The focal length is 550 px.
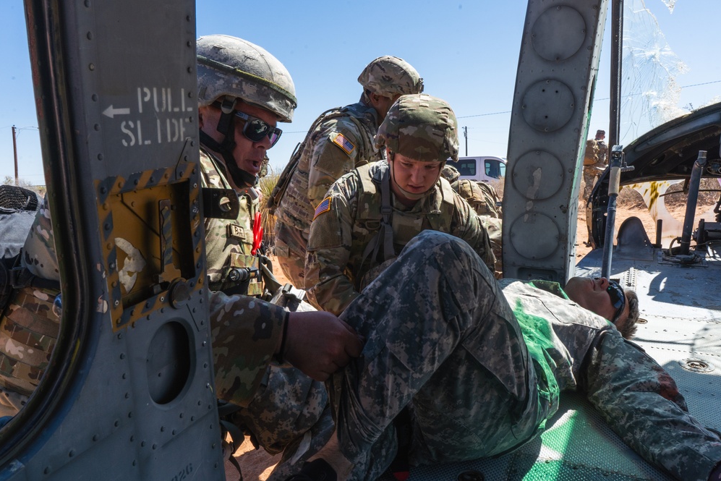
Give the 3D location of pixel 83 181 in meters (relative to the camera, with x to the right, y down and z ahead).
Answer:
(-0.51, -0.11, 1.03)

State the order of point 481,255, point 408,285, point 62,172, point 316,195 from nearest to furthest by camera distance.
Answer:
point 62,172 < point 408,285 < point 481,255 < point 316,195

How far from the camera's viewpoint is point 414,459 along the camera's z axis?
1.95 meters

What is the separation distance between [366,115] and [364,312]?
311 cm

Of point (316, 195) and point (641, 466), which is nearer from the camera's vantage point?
point (641, 466)

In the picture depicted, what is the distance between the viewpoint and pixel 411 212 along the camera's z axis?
3162 millimetres

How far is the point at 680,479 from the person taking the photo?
1.83 metres

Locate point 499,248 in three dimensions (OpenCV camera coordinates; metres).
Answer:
(1.06, 0.06, 4.24)

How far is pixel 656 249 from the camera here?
540cm

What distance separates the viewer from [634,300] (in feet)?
9.94

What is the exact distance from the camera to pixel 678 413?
2036 mm

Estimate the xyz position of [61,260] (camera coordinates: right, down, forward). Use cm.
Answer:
(-57, 4, 106)

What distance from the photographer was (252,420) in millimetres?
2099

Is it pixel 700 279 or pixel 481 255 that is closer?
pixel 481 255

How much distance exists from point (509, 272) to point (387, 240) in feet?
4.38

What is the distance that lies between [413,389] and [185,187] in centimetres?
85

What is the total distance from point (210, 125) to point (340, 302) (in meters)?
1.06

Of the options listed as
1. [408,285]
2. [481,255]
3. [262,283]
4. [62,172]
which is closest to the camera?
[62,172]

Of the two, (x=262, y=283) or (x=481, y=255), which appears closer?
(x=262, y=283)

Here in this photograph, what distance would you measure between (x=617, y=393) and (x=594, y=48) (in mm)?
2312

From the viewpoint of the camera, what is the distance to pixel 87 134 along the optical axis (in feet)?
3.30

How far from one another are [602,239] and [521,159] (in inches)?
86.8

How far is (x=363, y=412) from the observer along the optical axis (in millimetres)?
1589
